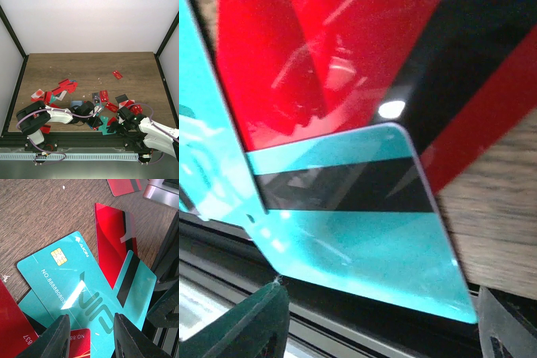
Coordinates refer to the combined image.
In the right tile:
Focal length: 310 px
### the move, not forward, that aims the claw at the teal striped card near <358, 229> (cm)? Tell me briefly.
0.7 centimeters to the left and 3.0 centimeters up, then it's aligned.

